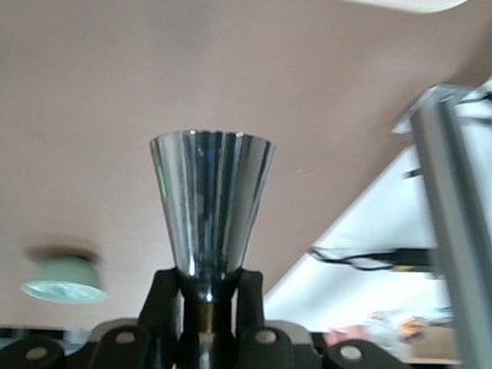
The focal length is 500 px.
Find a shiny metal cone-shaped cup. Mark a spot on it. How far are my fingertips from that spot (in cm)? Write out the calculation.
Where the fingertips would meet: pixel (207, 319), depth ≈ 16.4 cm
Shiny metal cone-shaped cup: pixel (210, 170), depth ≈ 15.7 cm
Forward = object depth - fingertip depth = 15.7 - 16.4 = -0.7 cm
Right of the fingertips ≈ 0.2 cm
Down from the fingertips ≈ -5.0 cm
Straight-line distance = √(forward² + right² + down²) = √((-0.7)² + 0.2² + (-5.0)²) = 5.1 cm
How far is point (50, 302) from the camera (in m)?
1.19
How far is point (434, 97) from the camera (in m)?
0.46
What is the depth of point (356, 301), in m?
1.23
